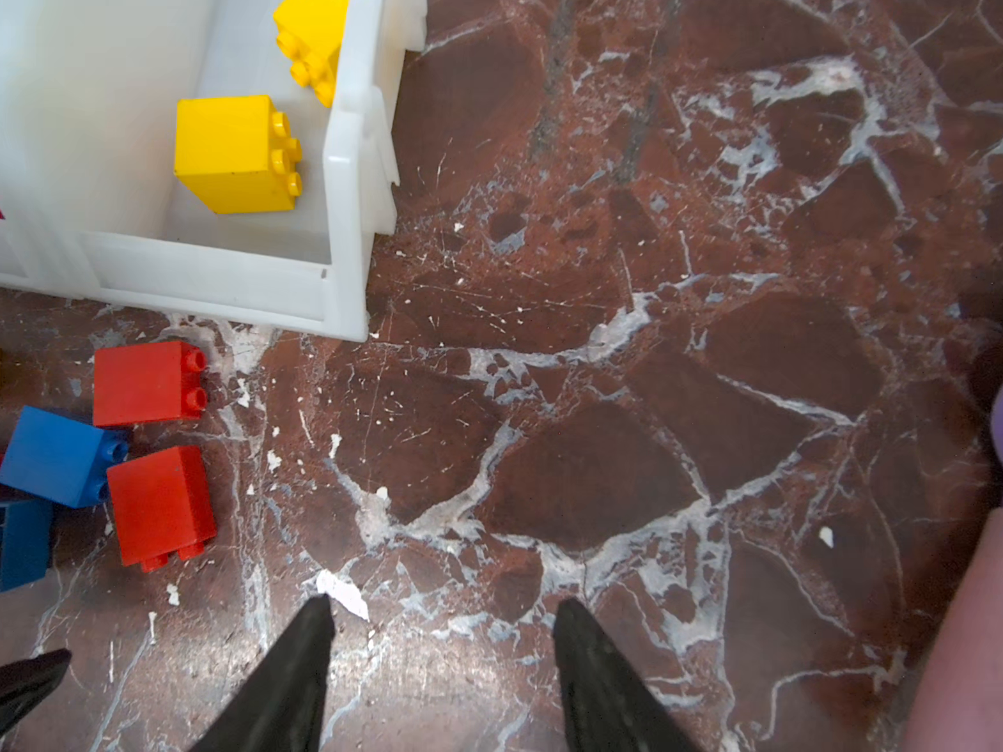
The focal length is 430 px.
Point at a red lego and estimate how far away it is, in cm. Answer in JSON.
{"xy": [161, 498], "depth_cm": 17.9}
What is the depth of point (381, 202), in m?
0.163
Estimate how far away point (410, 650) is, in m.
0.180
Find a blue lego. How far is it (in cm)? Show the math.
Location: (59, 460)
Edge pixels: (10, 439), (105, 472)
Apparent size = √((105 − 10)² + (472 − 439)²) = 101 px
Physical size ≈ 4.2 cm
Depth = focal length × physical size / apparent size = 430 × 4.2 / 101 = 17.9 cm
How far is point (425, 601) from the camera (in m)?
0.182
